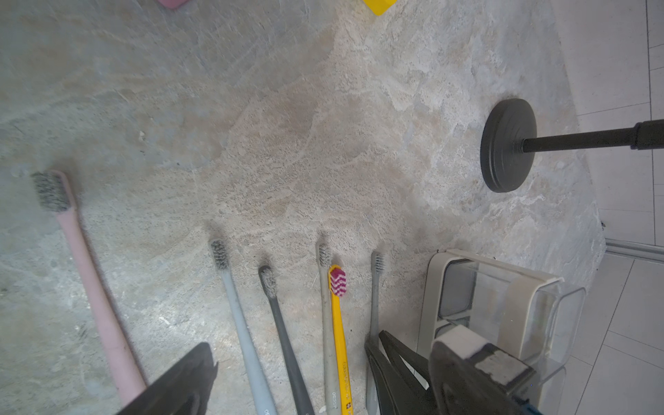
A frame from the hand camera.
How far must the end effector travel sideways and vertically to aim directly at the black stand at (510, 144) in cm? Digits only. Positive means right and down.
Answer: 23.8, -3.3
Shift needed to aim at the grey toothbrush at (264, 401), excluding any forward motion in cm? Digits only. Count right and down as positive.
Answer: -4.9, 12.7
Depth of the black stand at (510, 144) from the viewer in cm? Digits only.
Answer: 29.2
Ignoring left-right and up-down, how far ahead of the fingers along the gripper's pointing direction is the yellow toothbrush at (335, 274) in cm? Digits only.
Answer: 9.4
After going 2 centimetres forward, am I still short of the grey toothbrush at (264, 401)? Answer yes or no.
Answer: Yes.
Operator question: is the yellow toothbrush at (335, 274) to the gripper's left in this view? Answer yes or no.
Answer: No.
